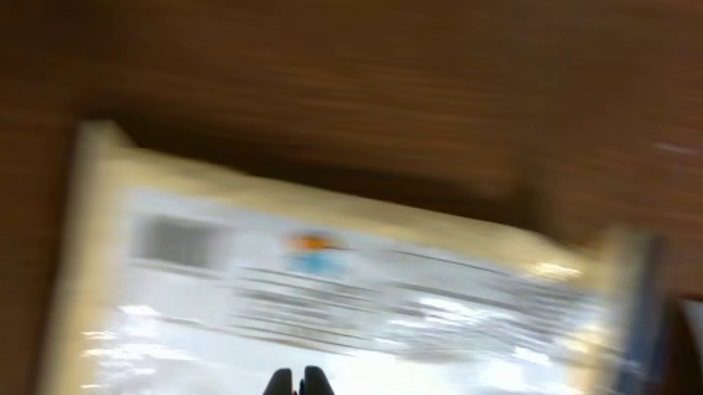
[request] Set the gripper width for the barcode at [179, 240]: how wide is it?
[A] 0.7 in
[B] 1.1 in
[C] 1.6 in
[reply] [A]
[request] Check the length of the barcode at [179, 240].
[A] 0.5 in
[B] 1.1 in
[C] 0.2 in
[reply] [B]
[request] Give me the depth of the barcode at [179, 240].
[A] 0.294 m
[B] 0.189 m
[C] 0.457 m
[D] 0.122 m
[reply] [B]
